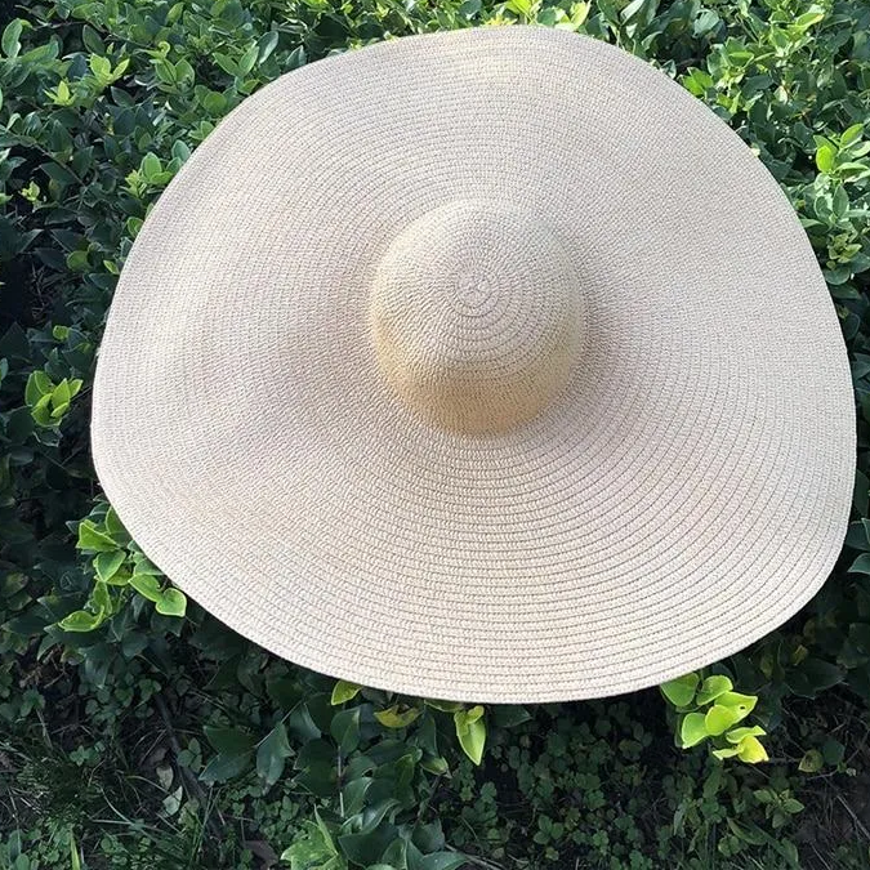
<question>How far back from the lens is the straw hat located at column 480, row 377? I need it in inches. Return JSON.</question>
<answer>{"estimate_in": 41.5}</answer>
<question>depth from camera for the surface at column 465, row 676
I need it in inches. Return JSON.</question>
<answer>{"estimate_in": 40.3}</answer>
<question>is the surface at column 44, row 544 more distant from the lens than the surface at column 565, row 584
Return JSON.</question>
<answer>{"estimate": true}</answer>
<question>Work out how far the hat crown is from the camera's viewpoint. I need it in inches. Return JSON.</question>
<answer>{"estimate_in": 41.4}</answer>
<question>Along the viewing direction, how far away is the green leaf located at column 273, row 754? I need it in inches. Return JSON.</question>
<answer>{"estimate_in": 46.0}</answer>
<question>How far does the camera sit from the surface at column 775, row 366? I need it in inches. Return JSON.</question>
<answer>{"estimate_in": 45.3}</answer>
